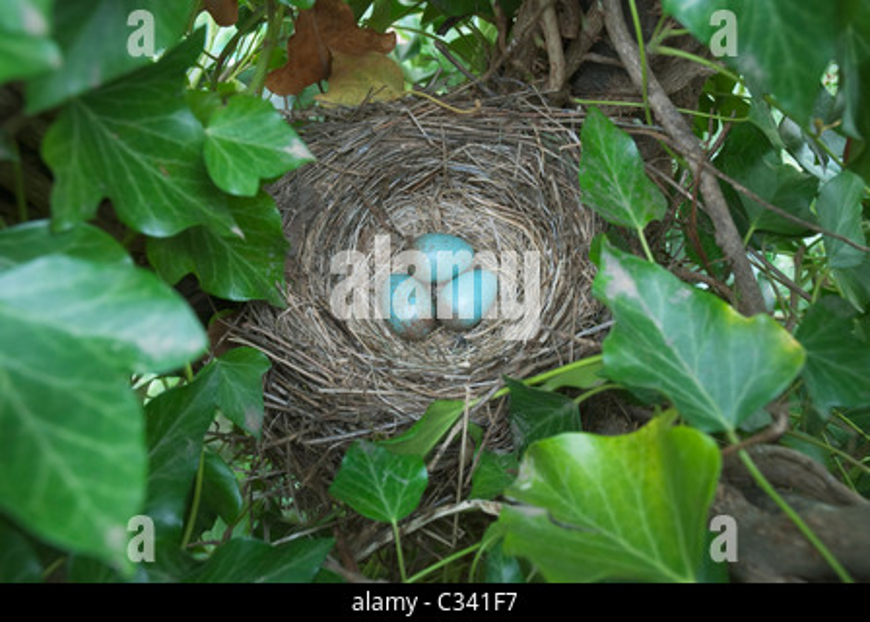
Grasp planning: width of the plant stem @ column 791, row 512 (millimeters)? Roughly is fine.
3 millimetres
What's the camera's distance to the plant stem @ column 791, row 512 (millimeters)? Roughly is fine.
333 millimetres
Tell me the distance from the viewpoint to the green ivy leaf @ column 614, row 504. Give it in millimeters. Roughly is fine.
331 millimetres
